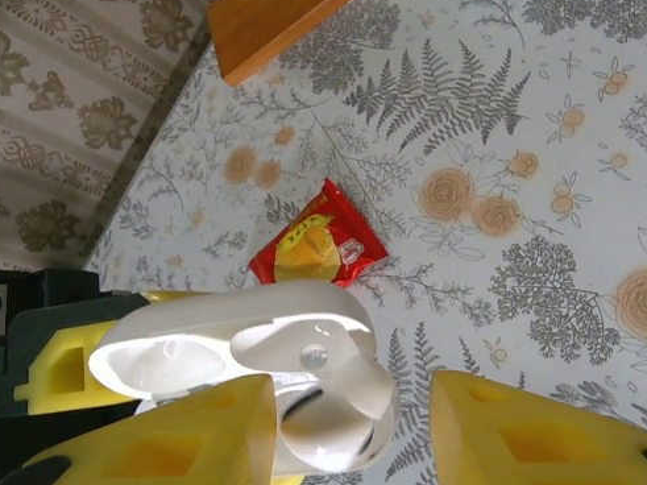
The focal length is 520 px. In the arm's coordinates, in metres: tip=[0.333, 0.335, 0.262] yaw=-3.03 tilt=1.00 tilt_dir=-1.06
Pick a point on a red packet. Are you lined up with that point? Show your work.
Red packet: pixel (319, 251)
Going straight down, the gripper lands at: (389, 401)
Gap right in the image ≈ -0.160 m
Gap up in the image ≈ 0.129 m
Image right, in the arm's axes = (cos(yaw), sin(yaw)) = (cos(-3.03), sin(-3.03)) = (-0.994, -0.111)
Image up, in the arm's axes = (-sin(yaw), cos(yaw)) = (0.111, -0.994)
Move = gap right × image right + gap up × image up = -0.160 × (-0.994, -0.111) + 0.129 × (0.111, -0.994) = (0.173, -0.110) m
Target = tip + move = (0.333, 0.335) + (0.173, -0.110) = (0.506, 0.225) m
Length of the move = √(0.173² + (-0.110)²) = 0.205 m
Lined up (within 0.02 m)? 0.205 ≥ 0.02, so no
